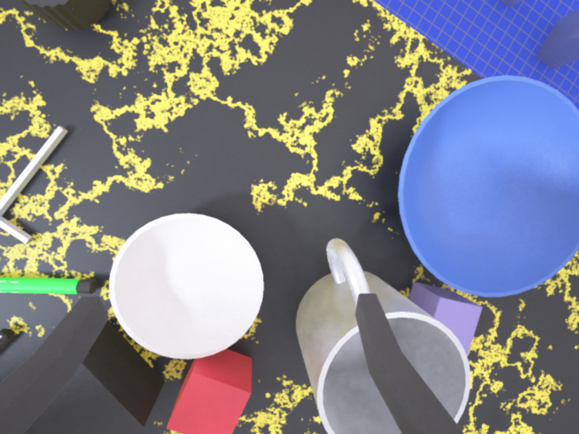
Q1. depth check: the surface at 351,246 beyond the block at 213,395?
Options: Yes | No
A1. Yes

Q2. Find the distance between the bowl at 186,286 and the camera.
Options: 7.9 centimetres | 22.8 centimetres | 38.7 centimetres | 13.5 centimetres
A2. 22.8 centimetres

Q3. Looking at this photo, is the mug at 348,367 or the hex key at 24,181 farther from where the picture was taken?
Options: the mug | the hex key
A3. the mug

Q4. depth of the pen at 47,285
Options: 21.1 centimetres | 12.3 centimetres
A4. 21.1 centimetres

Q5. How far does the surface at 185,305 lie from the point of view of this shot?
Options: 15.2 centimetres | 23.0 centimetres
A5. 23.0 centimetres

